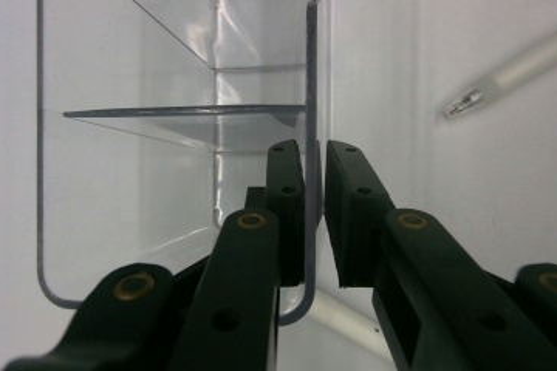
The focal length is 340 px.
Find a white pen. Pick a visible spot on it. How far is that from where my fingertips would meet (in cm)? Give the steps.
Where the fingertips would meet: at (317, 191), depth ≈ 11.2 cm
White pen: at (539, 57), depth ≈ 14.8 cm
Forward = object depth - fingertip depth = 14.8 - 11.2 = 3.6 cm
Right of the fingertips ≈ 10.2 cm
Down from the fingertips ≈ -5.9 cm
Total distance = √(forward² + right² + down²) = √(3.6² + 10.2² + (-5.9)²) = 12.3 cm
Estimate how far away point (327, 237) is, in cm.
16.6
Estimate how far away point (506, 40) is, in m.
0.150
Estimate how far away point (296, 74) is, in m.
0.166
